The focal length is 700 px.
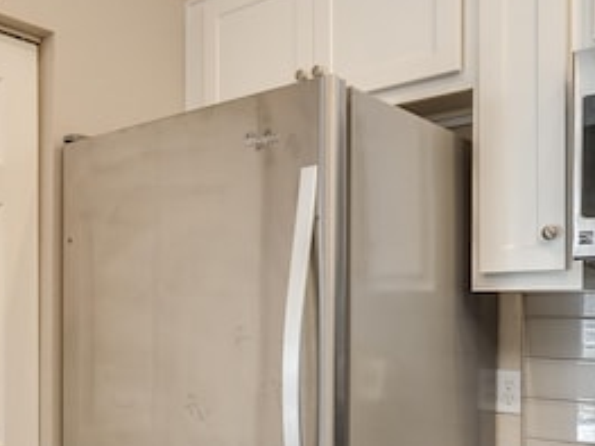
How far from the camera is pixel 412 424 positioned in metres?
1.47

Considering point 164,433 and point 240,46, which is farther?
point 240,46

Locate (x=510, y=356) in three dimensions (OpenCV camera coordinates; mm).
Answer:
(551, 356, 1854)

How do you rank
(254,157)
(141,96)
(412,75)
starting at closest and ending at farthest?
(254,157)
(412,75)
(141,96)

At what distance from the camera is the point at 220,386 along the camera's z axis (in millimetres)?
1381

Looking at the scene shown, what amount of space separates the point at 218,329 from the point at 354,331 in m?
0.28

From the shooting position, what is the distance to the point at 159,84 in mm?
2086

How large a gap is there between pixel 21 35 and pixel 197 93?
532mm

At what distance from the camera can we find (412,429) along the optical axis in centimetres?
147

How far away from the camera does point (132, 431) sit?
1.53m

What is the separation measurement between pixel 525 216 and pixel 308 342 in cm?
59

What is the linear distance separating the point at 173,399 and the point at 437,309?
621mm

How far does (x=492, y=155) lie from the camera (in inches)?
63.0

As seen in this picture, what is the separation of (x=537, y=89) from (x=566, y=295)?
55cm

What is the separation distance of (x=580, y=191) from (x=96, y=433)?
3.92ft

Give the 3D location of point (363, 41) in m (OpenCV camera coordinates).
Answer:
(0.15, -0.44, 1.81)

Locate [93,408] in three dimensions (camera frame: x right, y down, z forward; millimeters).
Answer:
(-498, 453, 1634)

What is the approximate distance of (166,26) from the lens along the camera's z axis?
2.14 m

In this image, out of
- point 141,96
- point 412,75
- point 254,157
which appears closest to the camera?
point 254,157

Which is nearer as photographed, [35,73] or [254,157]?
[254,157]

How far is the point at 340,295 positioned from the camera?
129cm

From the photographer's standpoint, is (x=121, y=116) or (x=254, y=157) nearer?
(x=254, y=157)

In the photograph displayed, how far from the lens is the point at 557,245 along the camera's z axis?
1.51 m
